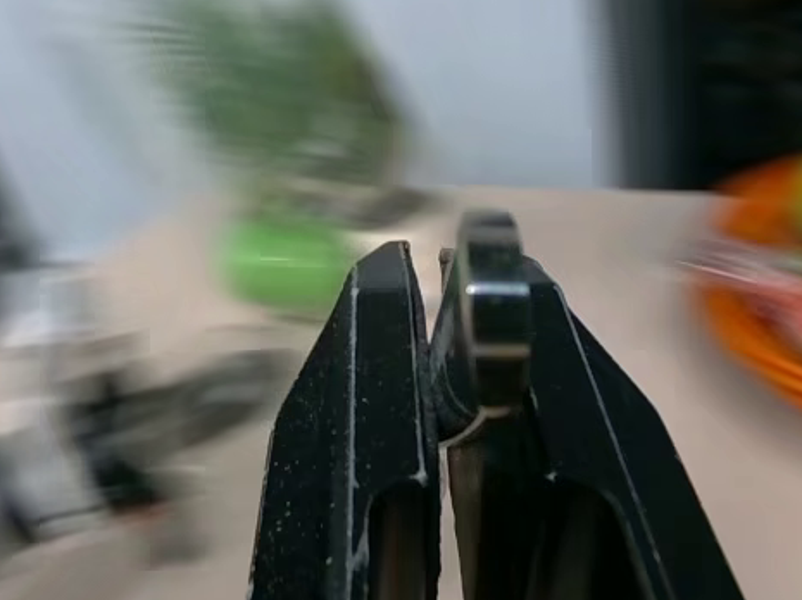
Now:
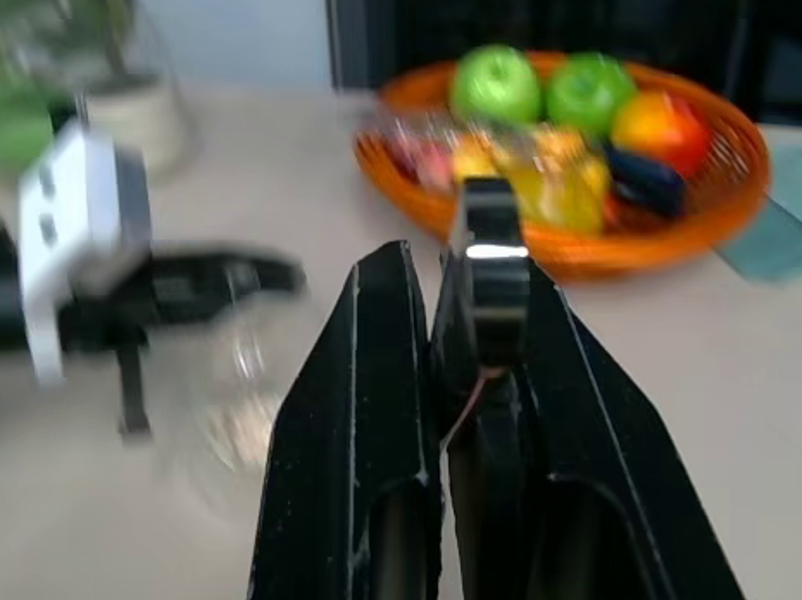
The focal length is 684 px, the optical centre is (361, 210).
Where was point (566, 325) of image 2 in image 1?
on the gripper
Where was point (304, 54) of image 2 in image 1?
[582, 137]
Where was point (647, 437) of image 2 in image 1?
on the gripper
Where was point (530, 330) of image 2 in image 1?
on the gripper
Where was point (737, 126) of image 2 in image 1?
out of view
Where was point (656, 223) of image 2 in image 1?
out of view
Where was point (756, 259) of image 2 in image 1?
out of view
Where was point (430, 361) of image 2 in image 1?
on the gripper
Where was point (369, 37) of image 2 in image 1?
[660, 112]
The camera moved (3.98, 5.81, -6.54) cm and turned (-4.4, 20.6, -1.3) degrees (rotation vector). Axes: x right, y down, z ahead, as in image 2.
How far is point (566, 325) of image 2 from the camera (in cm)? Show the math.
Same point in image 1: it moves with the camera, so can't triangulate
Depth ~ 7.5 cm
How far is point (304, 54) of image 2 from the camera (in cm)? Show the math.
Same point in image 1: (582, 137)
Lens distortion: small
With the camera's turn undone = (582, 137) rotated by (4.4, -20.6, 1.3) degrees = (332, 90)
Parallax in y = 90 - 54 = 36 px
Pixels from centre = 90 - 210 = -120 px
Depth = (focal length * move down - pixels from centre * move ahead) / parallax = (684 * 5.81 - (-120) * (-6.54)) / 36 = (3974.04 - 784.8) / 36 = 3189.24 / 36 = 88.6 cm
